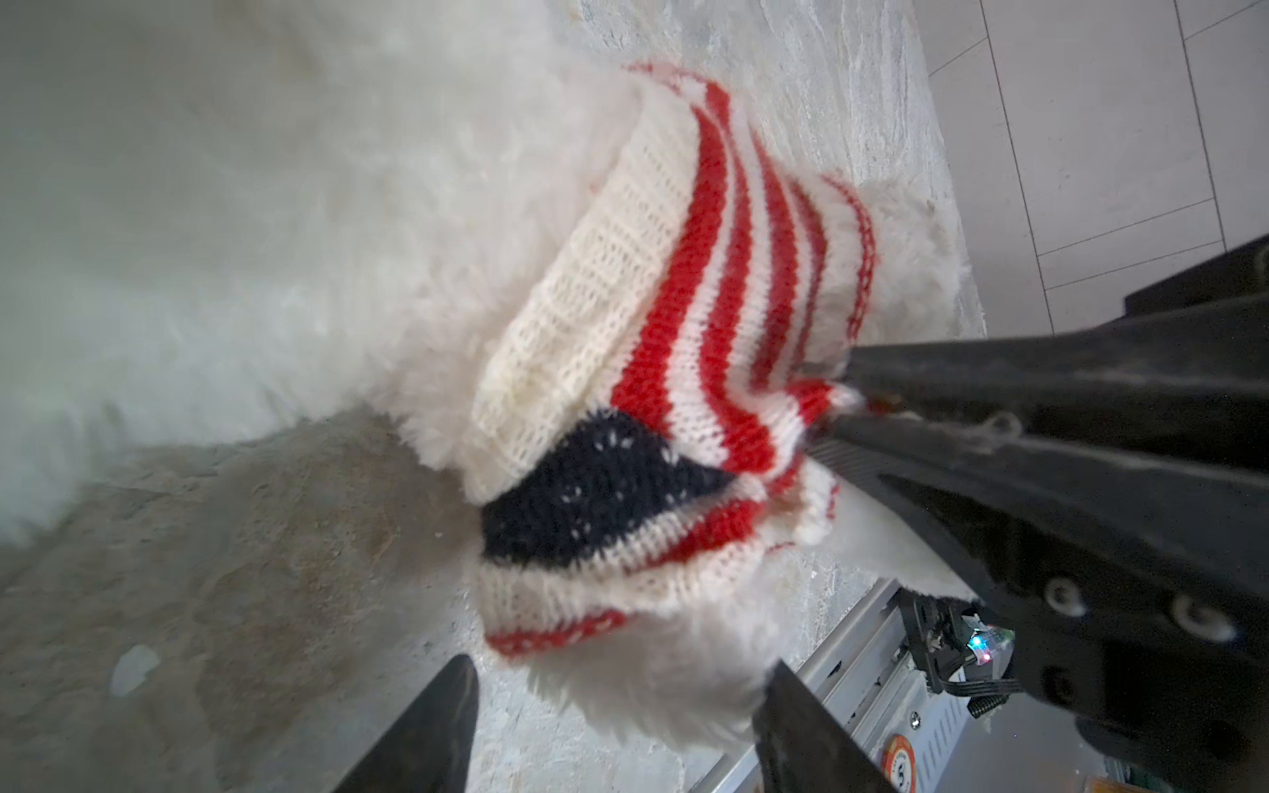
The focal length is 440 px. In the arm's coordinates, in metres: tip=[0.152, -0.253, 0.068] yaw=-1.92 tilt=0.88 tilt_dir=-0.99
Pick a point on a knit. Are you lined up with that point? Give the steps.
Knit: pixel (641, 480)
Where the gripper would land if lowered vertically: (608, 678)
Error right in the image ≈ -0.012 m, ignoring height (the point only appears right of the landing spot because of the viewpoint)
Error up in the image ≈ 0.036 m
Image right, in the arm's axes = (cos(yaw), sin(yaw)) = (cos(-1.92), sin(-1.92)) = (-0.342, -0.940)
Image up, in the arm's axes = (-sin(yaw), cos(yaw)) = (0.940, -0.342)
Move = error right * image right + error up * image up = -0.012 * (-0.342, -0.940) + 0.036 * (0.940, -0.342) = (0.038, -0.001) m
Target = tip + move = (0.152, -0.253) + (0.038, -0.001) = (0.190, -0.254) m
Length of the move = sqrt(0.038^2 + (-0.001)^2) = 0.038 m
Lined up (within 0.02 m)? 0.038 >= 0.02, so no
